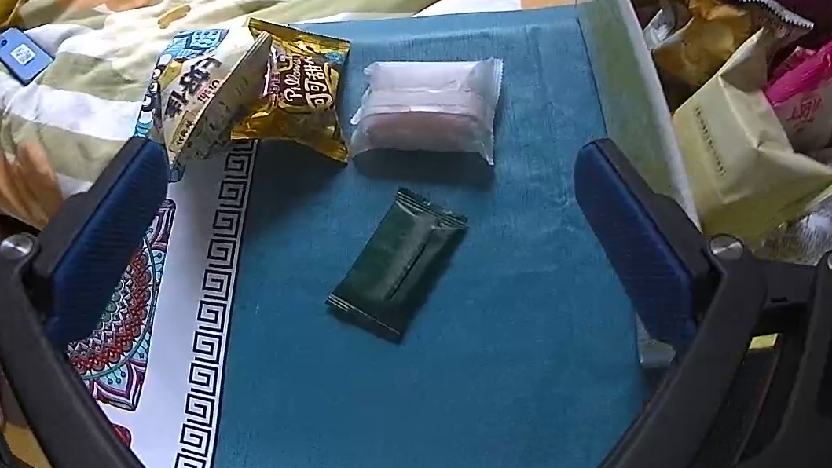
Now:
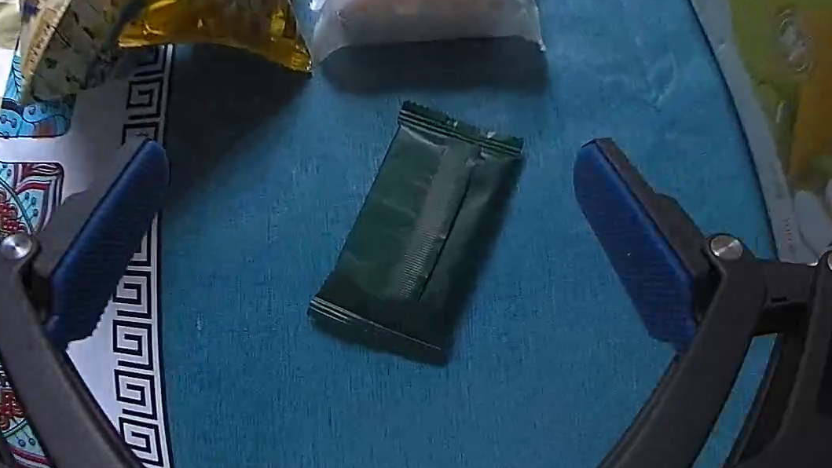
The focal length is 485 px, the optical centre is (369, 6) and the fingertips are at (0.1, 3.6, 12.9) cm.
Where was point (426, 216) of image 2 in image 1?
[401, 254]
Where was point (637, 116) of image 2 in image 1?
[546, 212]
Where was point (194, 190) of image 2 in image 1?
[263, 228]
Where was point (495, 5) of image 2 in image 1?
[459, 135]
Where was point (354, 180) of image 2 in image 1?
[363, 230]
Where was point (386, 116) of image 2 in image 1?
[388, 194]
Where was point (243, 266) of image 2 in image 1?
[289, 274]
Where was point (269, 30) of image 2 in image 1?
[323, 134]
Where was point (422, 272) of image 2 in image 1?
[393, 285]
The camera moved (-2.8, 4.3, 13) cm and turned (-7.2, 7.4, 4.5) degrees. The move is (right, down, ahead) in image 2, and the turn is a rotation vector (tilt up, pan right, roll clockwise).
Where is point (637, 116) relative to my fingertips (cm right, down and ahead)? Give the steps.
In image 1: (546, 212)
Lens distortion: large, but it has little effect on this depth
Without the rotation = (546, 212) rotated by (7.2, -7.4, -4.5) degrees = (484, 126)
Shift in x = 484 - 637 = -153 px
Pixels from centre = 484 - 369 = 115 px
Depth = (focal length × move right - pixels from centre × move ahead) / shift = (485 × (-2.8) - 115 × 13) / (-153) = (-1358 - 1495) / (-153) = -2853 / (-153) = 18.6 cm
Right of the camera ≈ 11.8 cm
Down from the camera ≈ 4.9 cm
Offset = (right, down, depth) - fingertips = (11.8, 4.9, 18.6) - (0.1, 3.6, 12.9) = (11.7, 1.3, 5.7) cm
Between the fingers? no
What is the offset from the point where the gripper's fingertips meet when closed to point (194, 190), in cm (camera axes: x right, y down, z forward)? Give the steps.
In image 1: (263, 228)
Lens distortion: too large to triangulate
Estimated depth ≈ 19.1 cm
Right of the camera ≈ -7.7 cm
Down from the camera ≈ 8.1 cm
Offset = (right, down, depth) - fingertips = (-7.7, 8.1, 19.1) - (0.1, 3.6, 12.9) = (-7.8, 4.5, 6.2) cm
Between the fingers? no
